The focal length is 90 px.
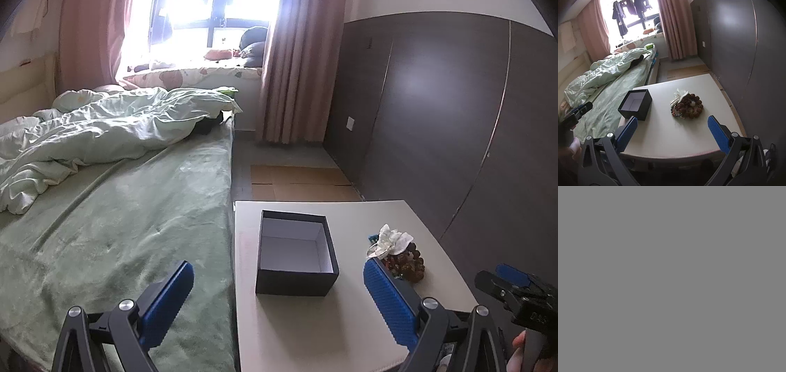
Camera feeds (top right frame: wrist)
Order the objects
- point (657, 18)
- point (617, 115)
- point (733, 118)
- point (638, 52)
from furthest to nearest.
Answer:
point (657, 18)
point (638, 52)
point (617, 115)
point (733, 118)

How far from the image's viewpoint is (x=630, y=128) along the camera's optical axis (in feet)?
0.281

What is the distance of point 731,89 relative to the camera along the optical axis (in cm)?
74.1

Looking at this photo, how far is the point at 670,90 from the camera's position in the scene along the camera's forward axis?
0.408 meters

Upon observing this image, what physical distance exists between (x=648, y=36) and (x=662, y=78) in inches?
37.80

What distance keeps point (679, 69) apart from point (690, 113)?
4.176 ft

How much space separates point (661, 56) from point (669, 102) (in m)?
1.651

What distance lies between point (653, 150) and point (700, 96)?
0.265 metres

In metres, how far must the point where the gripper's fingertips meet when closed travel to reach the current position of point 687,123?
0.160

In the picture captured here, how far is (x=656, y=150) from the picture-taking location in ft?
0.695

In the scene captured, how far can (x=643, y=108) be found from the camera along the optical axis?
30.6 cm

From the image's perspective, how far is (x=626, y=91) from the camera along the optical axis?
0.487 m

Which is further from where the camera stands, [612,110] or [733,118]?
[612,110]

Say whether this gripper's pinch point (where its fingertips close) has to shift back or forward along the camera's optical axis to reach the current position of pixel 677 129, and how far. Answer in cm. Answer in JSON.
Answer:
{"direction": "forward", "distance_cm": 12.8}

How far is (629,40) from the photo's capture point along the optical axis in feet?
5.630

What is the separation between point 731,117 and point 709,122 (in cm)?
20.2

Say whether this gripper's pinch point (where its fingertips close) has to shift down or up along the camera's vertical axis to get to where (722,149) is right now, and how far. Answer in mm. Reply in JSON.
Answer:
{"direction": "down", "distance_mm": 20}

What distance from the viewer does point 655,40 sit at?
1.536 meters

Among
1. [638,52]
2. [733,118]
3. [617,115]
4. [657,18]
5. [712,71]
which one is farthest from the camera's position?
[657,18]

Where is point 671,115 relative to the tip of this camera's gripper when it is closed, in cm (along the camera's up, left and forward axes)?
(-4.8, 0.3, 17.4)

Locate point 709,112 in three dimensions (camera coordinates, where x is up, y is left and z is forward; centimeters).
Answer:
(-7.0, -12.9, 27.6)

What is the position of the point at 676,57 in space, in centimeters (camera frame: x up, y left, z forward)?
(68.2, -8.0, 167.5)

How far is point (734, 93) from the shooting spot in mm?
695

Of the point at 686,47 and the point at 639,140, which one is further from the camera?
the point at 686,47

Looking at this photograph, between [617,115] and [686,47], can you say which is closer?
[617,115]

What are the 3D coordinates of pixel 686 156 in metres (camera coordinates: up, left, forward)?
(-0.170, -0.036, 0.183)

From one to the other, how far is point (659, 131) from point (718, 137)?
0.226 meters
